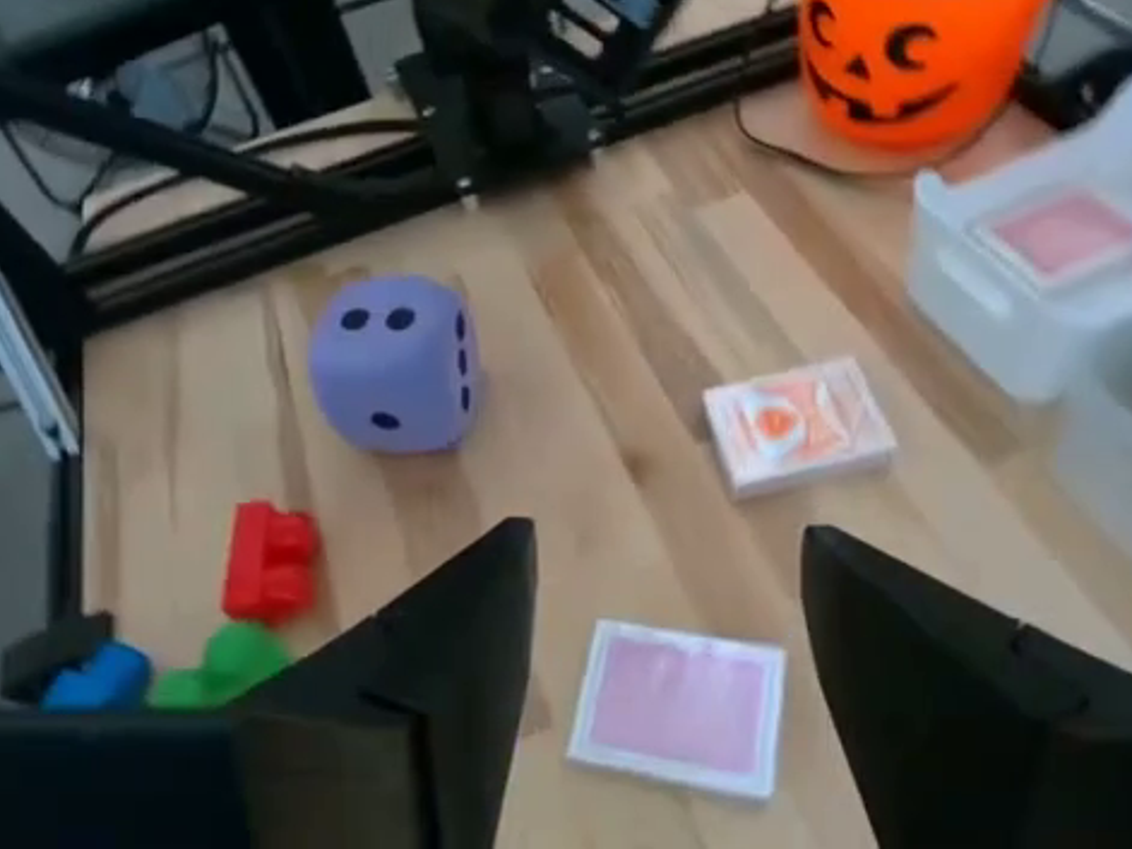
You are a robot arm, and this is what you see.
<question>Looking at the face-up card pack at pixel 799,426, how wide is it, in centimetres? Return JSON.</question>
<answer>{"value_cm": 9.3}</answer>
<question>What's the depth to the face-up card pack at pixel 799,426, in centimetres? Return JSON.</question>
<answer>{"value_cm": 43.5}</answer>
